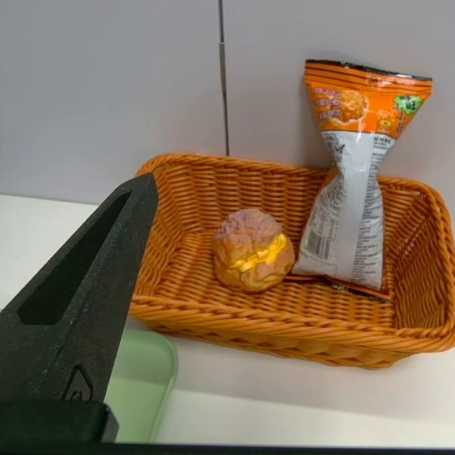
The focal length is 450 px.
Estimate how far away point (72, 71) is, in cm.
42.6
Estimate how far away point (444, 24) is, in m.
0.360
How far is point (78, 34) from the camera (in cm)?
40.1
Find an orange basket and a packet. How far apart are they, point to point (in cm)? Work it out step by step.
Orange basket: at (305, 321), depth: about 31.5 cm
Packet: at (367, 100), depth: about 37.5 cm
Gap across the image: about 17.6 cm
Depth gap = 37.5 - 31.5 = 6.0 cm
Straight-line distance = sqrt(gap across the image^2 + depth gap^2) = sqrt(17.6^2 + 6.0^2) = 18.6 cm
